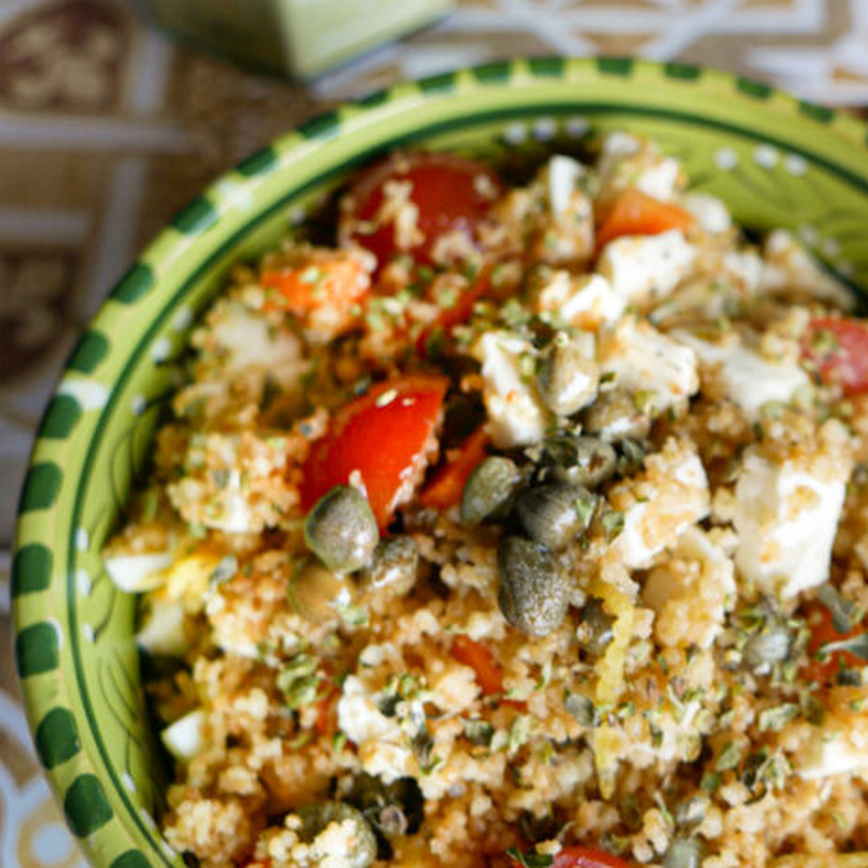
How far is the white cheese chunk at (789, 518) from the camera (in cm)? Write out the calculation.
Opposite edges: (789, 459), (789, 601)
Real span ≈ 1.9 cm
Span in pixels = 601 - 459 = 142 px
Focal length ≈ 1700 px
Depth = focal length × real span / span in pixels = 1700 × 1.9 / 142 = 22.7 cm
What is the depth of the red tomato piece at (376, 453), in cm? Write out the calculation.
Opposite edges: (418, 375), (382, 528)
Real span ≈ 2.1 cm
Span in pixels = √((418 - 382)² + (528 - 375)²) = 157 px
Depth = focal length × real span / span in pixels = 1700 × 2.1 / 157 = 22.7 cm
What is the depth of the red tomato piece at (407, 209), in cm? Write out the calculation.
Opposite edges: (344, 242), (471, 161)
Real span ≈ 2.3 cm
Span in pixels = √((471 - 344)² + (242 - 161)²) = 151 px
Depth = focal length × real span / span in pixels = 1700 × 2.3 / 151 = 25.9 cm
